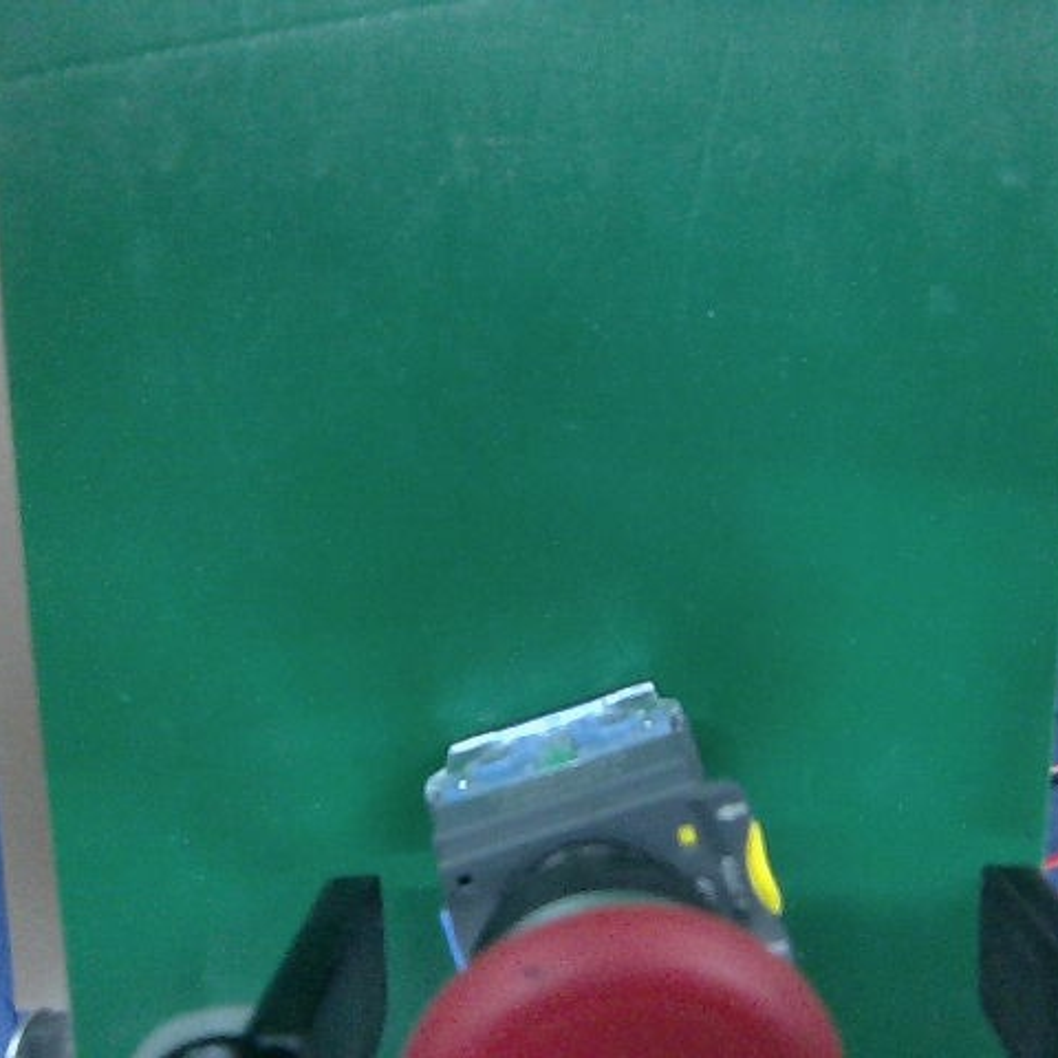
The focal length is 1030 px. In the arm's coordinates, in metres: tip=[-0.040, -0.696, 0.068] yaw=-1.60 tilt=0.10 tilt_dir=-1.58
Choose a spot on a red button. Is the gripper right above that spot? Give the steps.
Red button: pixel (618, 981)
Going straight down, the gripper lands at: (674, 898)
Offset right in the image ≈ -0.014 m
Offset up in the image ≈ 0.012 m, after correcting for the viewing angle (in raw pixels, the point is below the landing spot)
Image right, in the arm's axes = (cos(yaw), sin(yaw)) = (cos(-1.60), sin(-1.60)) = (-0.029, -1.000)
Image up, in the arm's axes = (-sin(yaw), cos(yaw)) = (1.000, -0.029)
Move = offset right × image right + offset up × image up = -0.014 × (-0.029, -1.000) + 0.012 × (1.000, -0.029) = (0.012, 0.014) m
New position = tip + move = (-0.040, -0.696) + (0.012, 0.014) = (-0.028, -0.682) m
Distance to move = √(0.012² + 0.014²) = 0.018 m
Lined up (within 0.02 m)? 0.018 < 0.02, so yes
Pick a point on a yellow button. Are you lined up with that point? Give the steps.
Yellow button: pixel (759, 865)
Going straight down, the gripper lands at: (674, 898)
Offset right in the image ≈ 0.009 m
Offset up in the image ≈ 0.011 m
Image right, in the arm's axes = (cos(yaw), sin(yaw)) = (cos(-1.60), sin(-1.60)) = (-0.029, -1.000)
Image up, in the arm's axes = (-sin(yaw), cos(yaw)) = (1.000, -0.029)
Move = offset right × image right + offset up × image up = 0.009 × (-0.029, -1.000) + 0.011 × (1.000, -0.029) = (0.011, -0.009) m
New position = tip + move = (-0.040, -0.696) + (0.011, -0.009) = (-0.029, -0.705) m
Distance to move = √(0.011² + (-0.009)²) = 0.014 m
Lined up (within 0.02 m)? 0.014 < 0.02, so yes
